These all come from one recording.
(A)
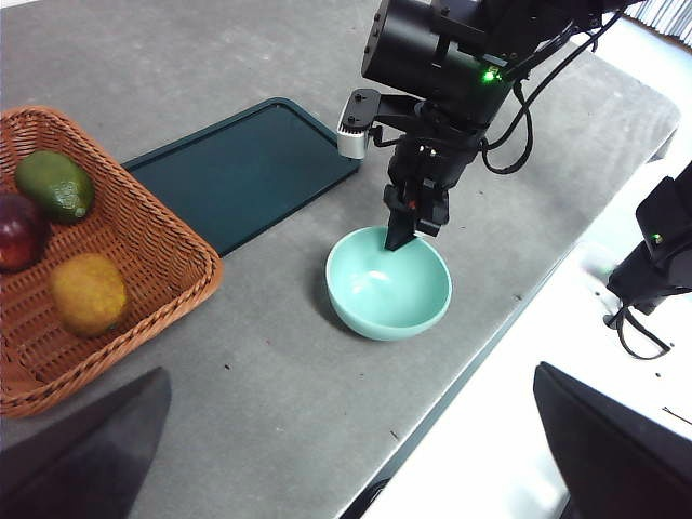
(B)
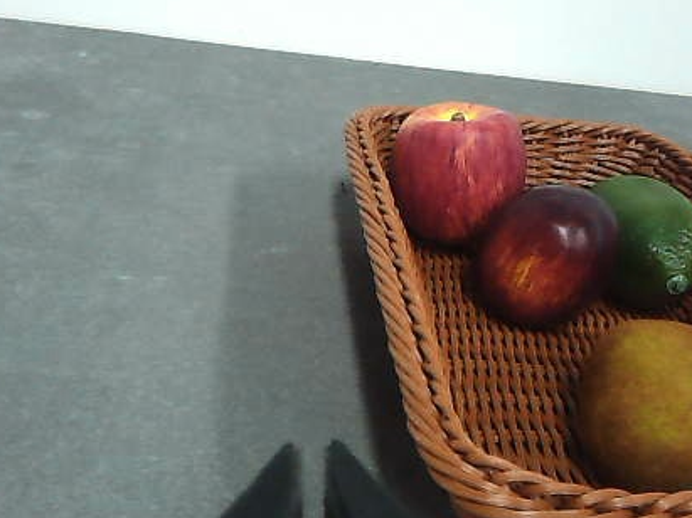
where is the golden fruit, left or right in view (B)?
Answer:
right
